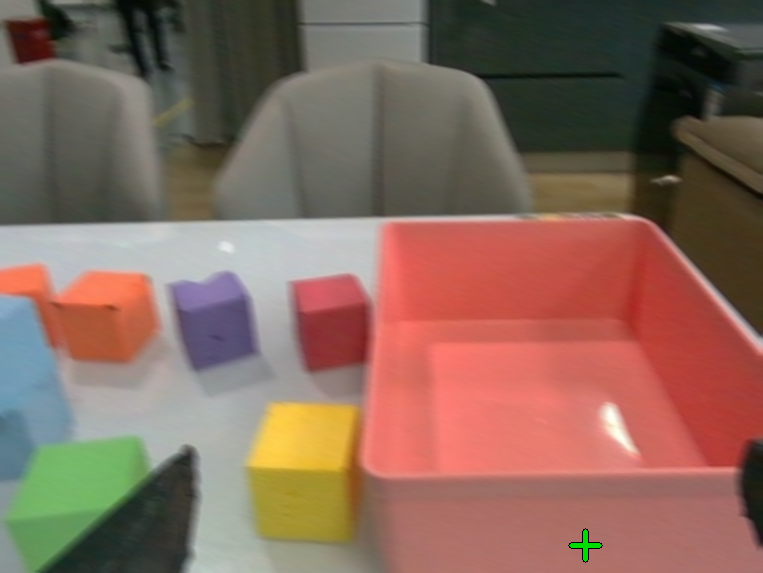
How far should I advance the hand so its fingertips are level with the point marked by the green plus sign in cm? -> Around 16.2 cm
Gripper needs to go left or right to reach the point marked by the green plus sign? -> Right
